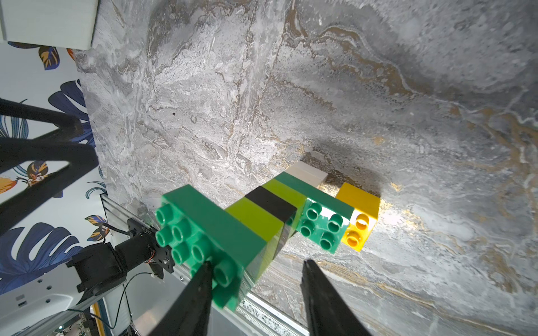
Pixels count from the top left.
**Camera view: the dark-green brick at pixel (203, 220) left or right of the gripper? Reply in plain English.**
It's left for the dark-green brick at pixel (203, 220).

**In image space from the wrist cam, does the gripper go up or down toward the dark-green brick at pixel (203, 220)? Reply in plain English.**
Nudge it up.

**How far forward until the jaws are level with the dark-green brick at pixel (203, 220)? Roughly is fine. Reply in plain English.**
Around 7 millimeters forward.

